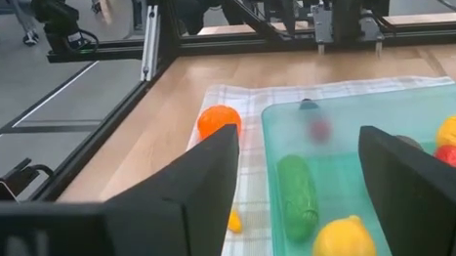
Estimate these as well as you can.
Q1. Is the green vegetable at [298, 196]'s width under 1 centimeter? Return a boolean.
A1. False

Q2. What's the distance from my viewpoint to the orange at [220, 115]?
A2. Roughly 37.2 centimeters.

